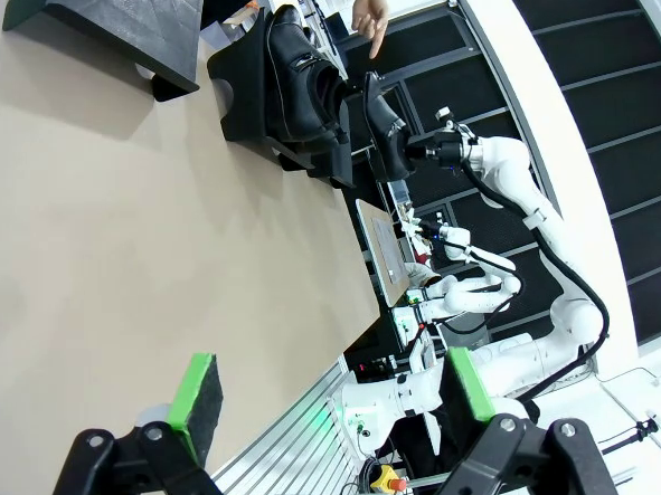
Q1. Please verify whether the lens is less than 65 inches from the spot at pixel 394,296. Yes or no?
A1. no

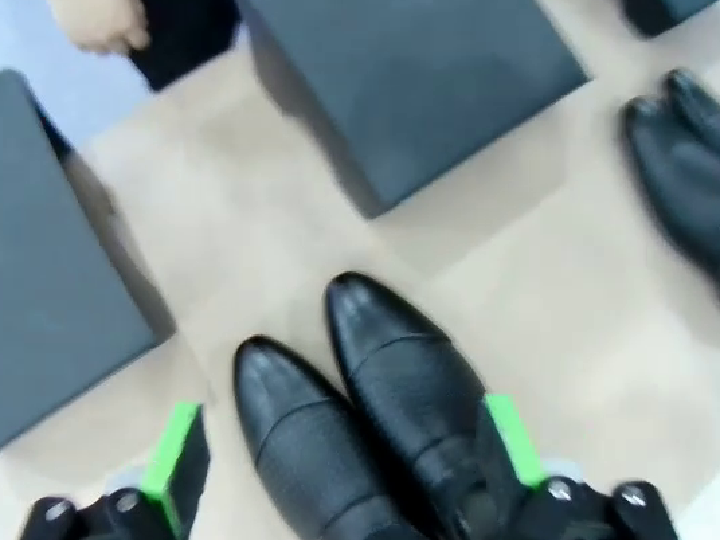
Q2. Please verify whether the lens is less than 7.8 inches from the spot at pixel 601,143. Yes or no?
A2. no

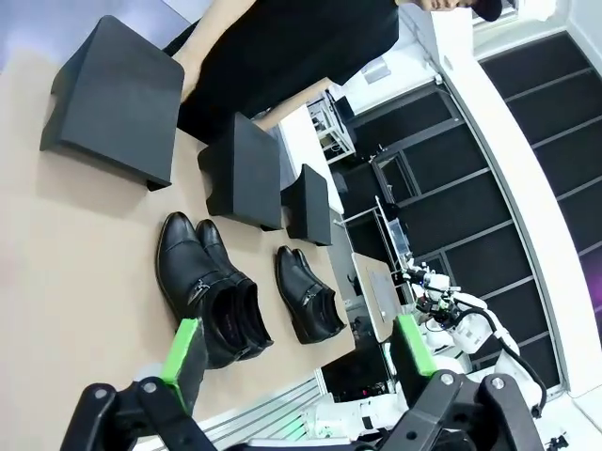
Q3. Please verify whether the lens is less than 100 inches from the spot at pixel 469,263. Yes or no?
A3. no

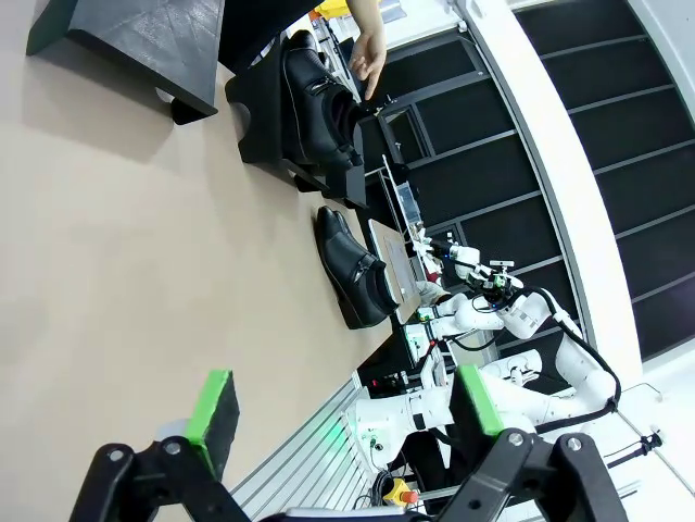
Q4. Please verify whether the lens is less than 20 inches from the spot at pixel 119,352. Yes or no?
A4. yes

